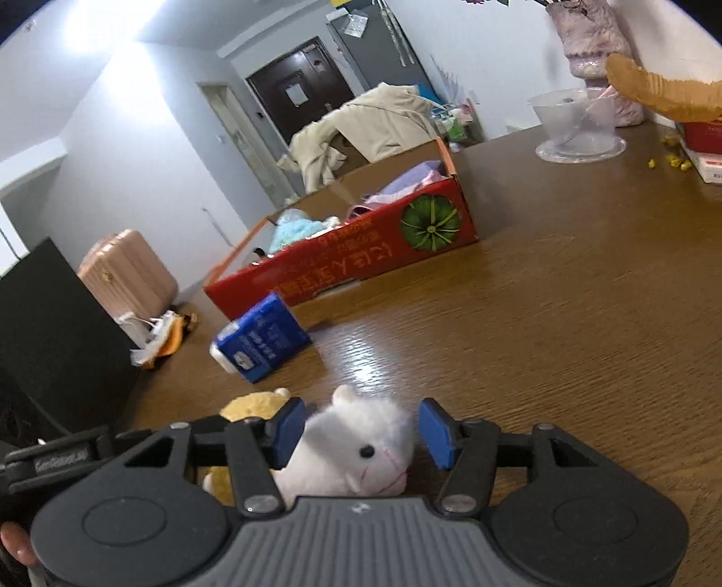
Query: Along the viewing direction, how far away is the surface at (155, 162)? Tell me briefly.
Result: Roughly 2310 mm from the viewpoint.
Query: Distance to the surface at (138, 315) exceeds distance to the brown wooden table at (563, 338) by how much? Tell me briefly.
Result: Roughly 459 mm.
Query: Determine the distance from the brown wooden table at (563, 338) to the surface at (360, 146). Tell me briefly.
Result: Approximately 1055 mm.
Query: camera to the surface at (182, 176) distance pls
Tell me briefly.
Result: 2421 mm.
